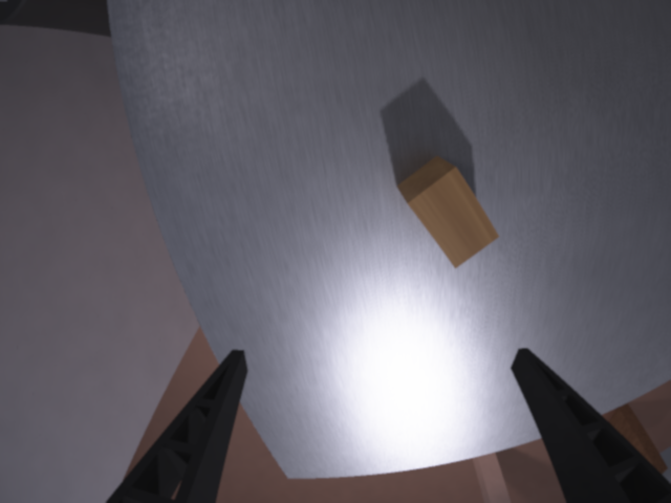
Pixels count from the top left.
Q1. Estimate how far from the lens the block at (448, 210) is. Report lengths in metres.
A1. Its depth is about 0.177m.

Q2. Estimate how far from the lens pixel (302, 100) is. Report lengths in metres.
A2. Its depth is about 0.188m.

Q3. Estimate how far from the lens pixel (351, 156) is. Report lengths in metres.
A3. Its depth is about 0.203m.

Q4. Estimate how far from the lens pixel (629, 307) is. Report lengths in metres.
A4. Its depth is about 0.254m.

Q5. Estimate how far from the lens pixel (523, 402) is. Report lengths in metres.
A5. Its depth is about 0.311m.

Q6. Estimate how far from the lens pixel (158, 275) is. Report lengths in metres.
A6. Its depth is about 0.660m.

